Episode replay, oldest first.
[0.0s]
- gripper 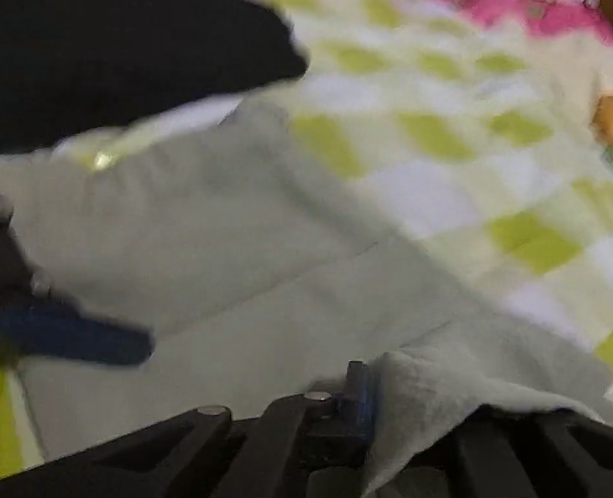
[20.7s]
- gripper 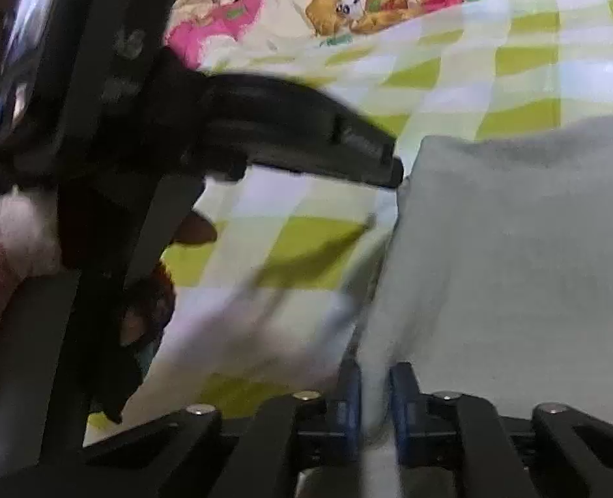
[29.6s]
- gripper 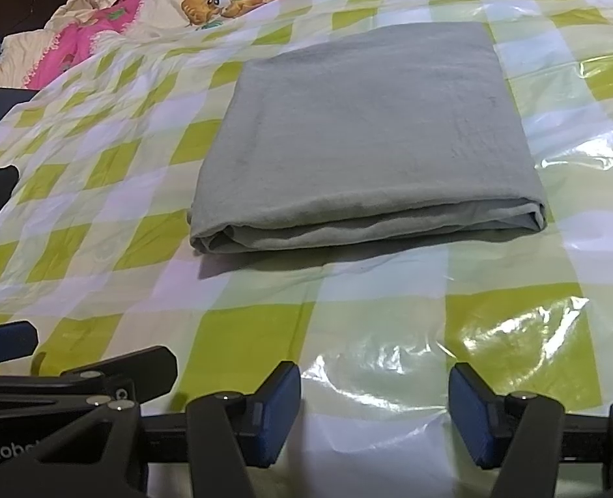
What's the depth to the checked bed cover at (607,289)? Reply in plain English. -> Somewhere near 6.6 in.
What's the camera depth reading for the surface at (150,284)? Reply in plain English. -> It's about 11.1 in away.
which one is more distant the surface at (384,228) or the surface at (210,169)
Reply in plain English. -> Probably the surface at (210,169).
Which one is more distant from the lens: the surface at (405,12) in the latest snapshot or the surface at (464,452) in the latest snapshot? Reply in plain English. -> The surface at (405,12) in the latest snapshot lies farther out.
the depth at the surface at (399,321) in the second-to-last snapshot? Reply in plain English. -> The surface at (399,321) in the second-to-last snapshot sits about 6.5 in away.
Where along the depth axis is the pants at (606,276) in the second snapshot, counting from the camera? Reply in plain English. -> It's 6.3 in away.
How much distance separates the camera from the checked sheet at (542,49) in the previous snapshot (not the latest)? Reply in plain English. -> It's about 13.8 in away.
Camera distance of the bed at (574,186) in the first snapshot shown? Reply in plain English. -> Around 13.5 in.
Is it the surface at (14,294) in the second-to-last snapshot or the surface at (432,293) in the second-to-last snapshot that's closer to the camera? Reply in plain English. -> I'd say the surface at (14,294) in the second-to-last snapshot.
